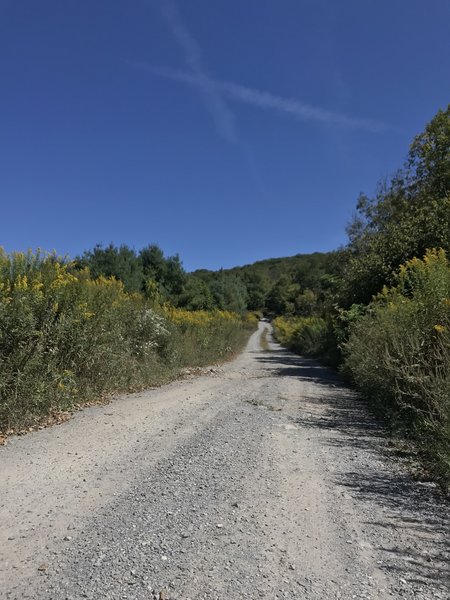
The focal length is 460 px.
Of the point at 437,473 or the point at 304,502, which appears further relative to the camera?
the point at 437,473

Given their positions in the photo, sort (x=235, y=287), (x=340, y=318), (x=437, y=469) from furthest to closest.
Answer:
(x=235, y=287) > (x=340, y=318) > (x=437, y=469)

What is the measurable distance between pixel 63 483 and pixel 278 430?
150 inches

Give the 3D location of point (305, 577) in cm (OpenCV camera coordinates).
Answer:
(54, 186, 309)

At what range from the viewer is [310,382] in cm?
1565

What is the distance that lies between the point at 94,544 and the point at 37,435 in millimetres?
3749

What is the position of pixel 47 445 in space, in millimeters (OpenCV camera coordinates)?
(-2400, 1967, 6219)

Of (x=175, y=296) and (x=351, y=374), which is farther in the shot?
(x=175, y=296)

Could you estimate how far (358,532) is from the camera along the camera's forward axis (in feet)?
12.6

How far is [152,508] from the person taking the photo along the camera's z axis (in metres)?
4.20

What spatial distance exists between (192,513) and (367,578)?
159cm

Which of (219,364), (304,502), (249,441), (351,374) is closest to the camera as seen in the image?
(304,502)

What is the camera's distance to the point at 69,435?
6.78 metres

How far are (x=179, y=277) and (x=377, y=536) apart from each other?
3776 cm

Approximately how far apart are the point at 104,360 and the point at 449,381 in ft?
24.6

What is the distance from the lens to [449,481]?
5.04m

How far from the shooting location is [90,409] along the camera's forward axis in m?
8.95

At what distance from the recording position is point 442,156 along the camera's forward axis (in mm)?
20344

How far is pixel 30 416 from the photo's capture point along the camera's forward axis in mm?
7266

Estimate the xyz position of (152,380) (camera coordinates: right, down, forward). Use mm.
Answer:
(-2054, 2281, 13031)

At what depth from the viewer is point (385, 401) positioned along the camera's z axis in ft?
30.5

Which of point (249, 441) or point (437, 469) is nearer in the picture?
point (437, 469)

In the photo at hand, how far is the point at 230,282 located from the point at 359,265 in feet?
164
